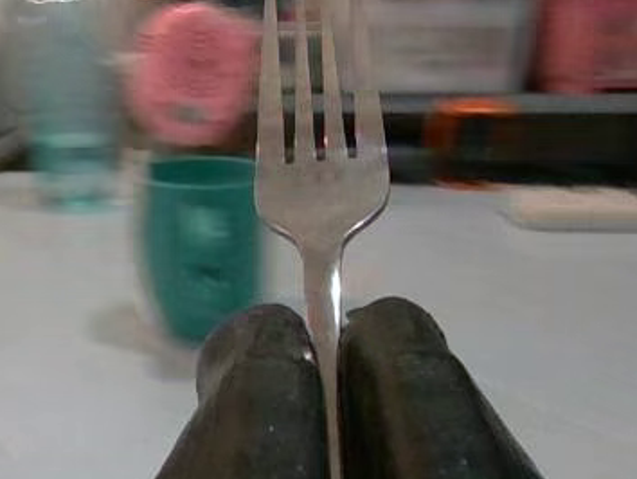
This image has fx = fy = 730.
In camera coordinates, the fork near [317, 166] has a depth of 12.9cm.
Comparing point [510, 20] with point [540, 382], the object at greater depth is point [510, 20].
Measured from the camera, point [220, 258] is 36.3cm away.
